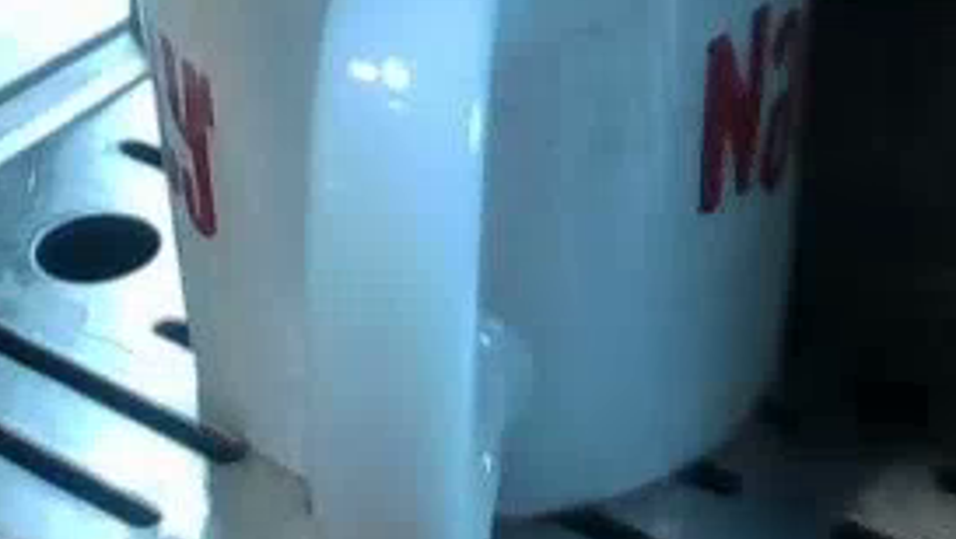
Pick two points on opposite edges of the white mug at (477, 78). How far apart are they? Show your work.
Real span ≈ 7.4 cm
Edges: (163, 113), (803, 43)
Apparent span = √((803 - 163)² + (113 - 43)²) = 644 px
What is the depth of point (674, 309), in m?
0.251
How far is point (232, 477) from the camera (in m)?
0.271
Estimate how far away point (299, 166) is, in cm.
23.3
